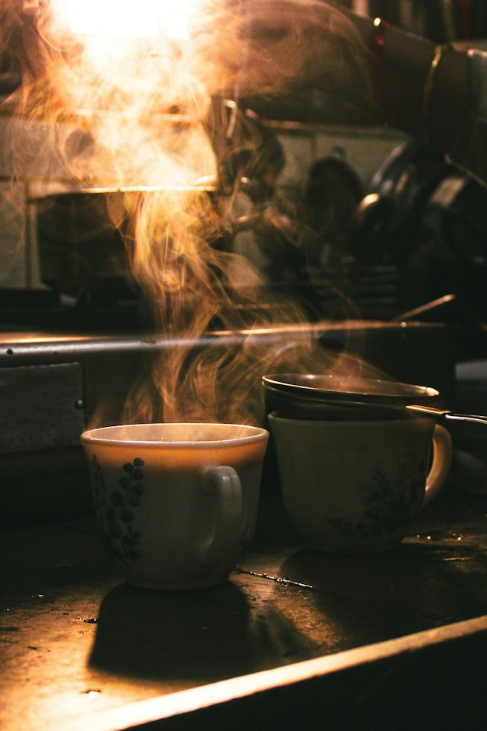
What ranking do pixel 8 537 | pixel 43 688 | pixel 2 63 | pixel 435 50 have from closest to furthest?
pixel 43 688 < pixel 8 537 < pixel 435 50 < pixel 2 63

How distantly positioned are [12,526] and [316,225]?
1176mm

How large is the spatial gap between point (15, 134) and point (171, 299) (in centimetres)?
83

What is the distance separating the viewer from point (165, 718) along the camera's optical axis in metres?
0.40

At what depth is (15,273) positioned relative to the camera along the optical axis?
1.66m

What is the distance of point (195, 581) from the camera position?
24.7 inches

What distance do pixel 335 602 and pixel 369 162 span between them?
164 cm

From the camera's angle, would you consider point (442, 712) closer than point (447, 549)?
Yes

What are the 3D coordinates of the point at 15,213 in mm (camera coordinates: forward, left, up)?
(1653, 377, 252)

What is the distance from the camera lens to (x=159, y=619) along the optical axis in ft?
1.90

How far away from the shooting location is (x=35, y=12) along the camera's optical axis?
172 cm

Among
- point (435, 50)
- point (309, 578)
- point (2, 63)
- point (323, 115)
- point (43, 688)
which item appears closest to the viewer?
point (43, 688)

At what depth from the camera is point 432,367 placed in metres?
1.04

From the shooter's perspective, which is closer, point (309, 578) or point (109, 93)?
point (309, 578)

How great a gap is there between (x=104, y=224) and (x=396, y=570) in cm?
50

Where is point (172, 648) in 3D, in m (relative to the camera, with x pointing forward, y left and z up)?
(0.53, 0.04, -0.14)

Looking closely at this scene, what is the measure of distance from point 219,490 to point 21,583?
0.16 meters

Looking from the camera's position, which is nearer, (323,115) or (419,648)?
(419,648)

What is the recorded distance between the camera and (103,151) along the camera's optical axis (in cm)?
132

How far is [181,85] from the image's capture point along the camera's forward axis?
1280mm

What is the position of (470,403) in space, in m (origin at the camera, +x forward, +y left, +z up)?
(1.22, -0.28, -0.05)

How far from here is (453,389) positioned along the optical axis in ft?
3.53

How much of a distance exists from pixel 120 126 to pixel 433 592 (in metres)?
0.90
